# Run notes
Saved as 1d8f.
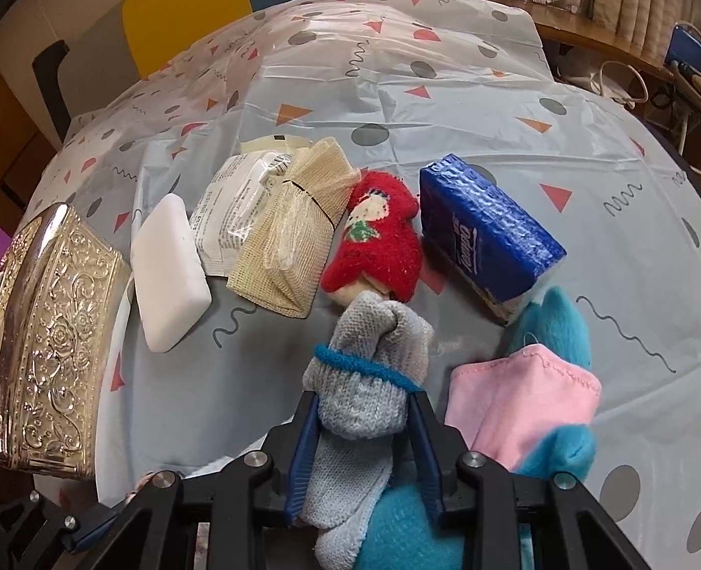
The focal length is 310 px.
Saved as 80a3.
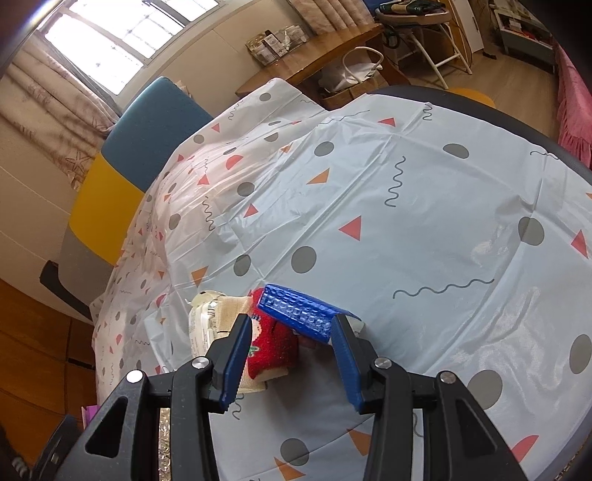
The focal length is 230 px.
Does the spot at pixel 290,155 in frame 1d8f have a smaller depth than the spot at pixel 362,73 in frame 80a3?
yes
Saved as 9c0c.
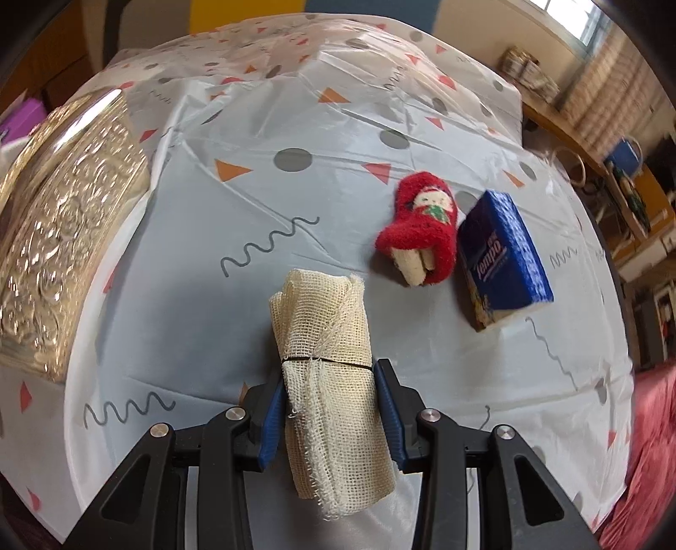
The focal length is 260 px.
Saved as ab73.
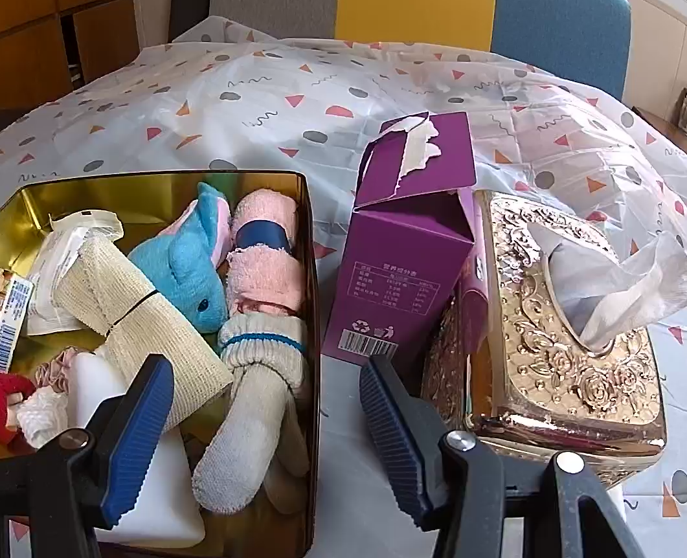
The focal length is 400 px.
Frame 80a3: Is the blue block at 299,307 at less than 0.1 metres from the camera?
no
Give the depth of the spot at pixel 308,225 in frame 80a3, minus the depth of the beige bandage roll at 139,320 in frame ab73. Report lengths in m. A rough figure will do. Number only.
0.08
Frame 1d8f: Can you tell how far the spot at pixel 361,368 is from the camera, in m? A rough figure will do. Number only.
0.10
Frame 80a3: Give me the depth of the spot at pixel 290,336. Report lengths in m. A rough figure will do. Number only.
0.19
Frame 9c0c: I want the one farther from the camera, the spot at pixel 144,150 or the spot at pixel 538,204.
spot at pixel 538,204
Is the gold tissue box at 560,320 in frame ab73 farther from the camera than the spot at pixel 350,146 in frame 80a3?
no
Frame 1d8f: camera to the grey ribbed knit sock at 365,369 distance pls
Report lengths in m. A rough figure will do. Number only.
0.10
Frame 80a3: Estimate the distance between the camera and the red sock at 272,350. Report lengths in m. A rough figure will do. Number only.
0.18
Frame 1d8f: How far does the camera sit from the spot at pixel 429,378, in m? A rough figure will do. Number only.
0.14
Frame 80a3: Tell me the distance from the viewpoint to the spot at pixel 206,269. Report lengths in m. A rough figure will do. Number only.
0.33
